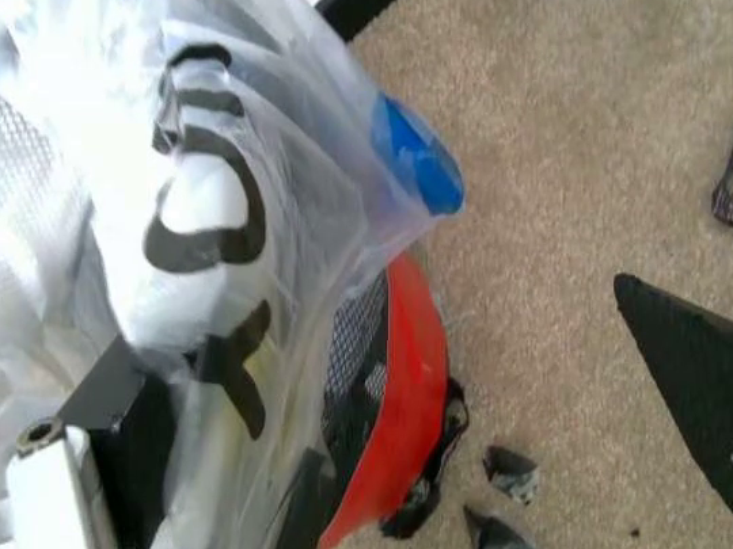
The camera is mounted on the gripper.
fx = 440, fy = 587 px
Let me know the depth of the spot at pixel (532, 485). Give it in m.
Approximately 0.325 meters.

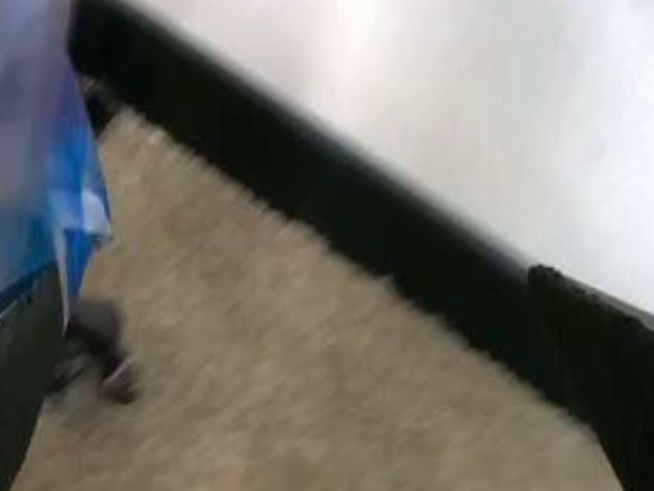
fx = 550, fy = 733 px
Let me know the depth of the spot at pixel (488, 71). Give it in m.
Approximately 0.275 meters.

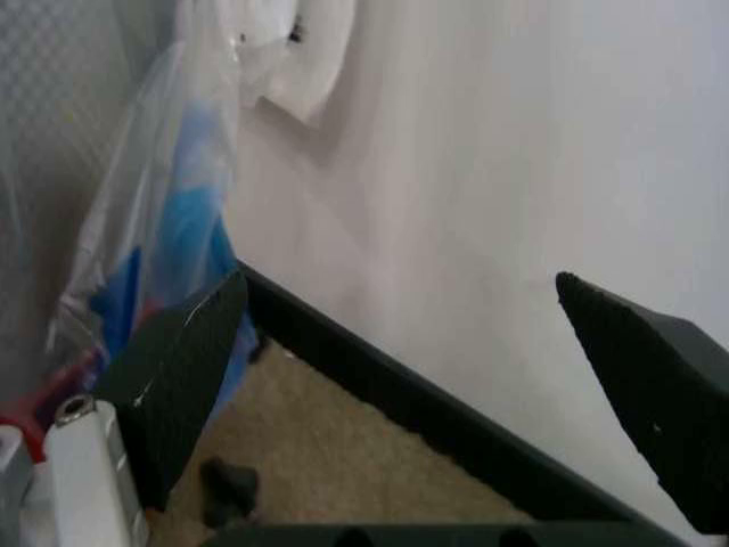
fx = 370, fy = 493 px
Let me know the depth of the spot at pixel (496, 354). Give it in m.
Approximately 0.312 meters.

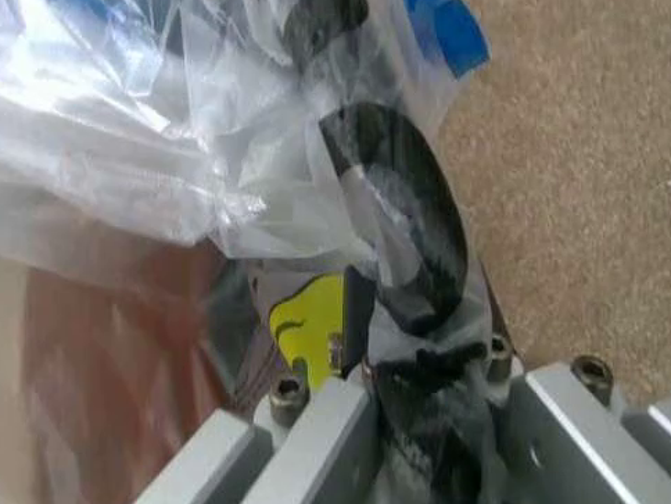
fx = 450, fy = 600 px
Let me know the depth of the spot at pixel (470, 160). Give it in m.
Approximately 0.329 meters.

